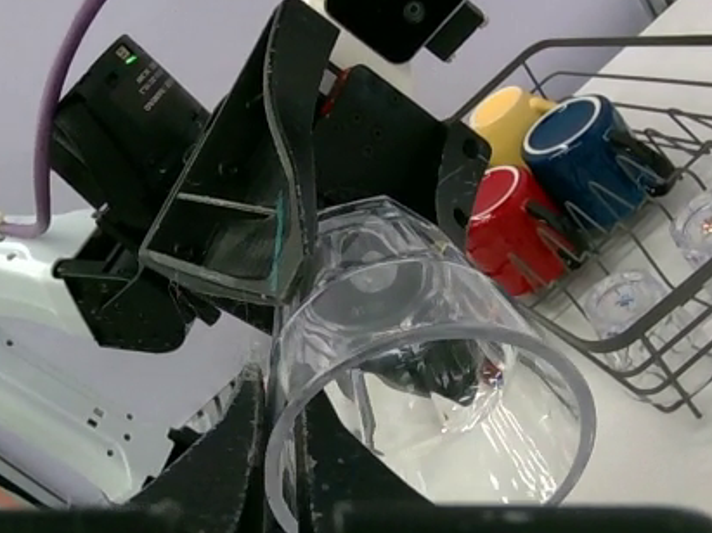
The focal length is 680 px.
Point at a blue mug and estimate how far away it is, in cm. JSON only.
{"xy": [582, 154], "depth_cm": 54.7}
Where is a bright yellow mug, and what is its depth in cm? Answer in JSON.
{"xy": [510, 111], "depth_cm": 62.1}
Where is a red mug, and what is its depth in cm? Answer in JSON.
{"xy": [522, 241], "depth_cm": 56.1}
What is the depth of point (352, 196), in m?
0.239
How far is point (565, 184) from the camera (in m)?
0.565
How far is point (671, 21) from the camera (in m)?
0.785
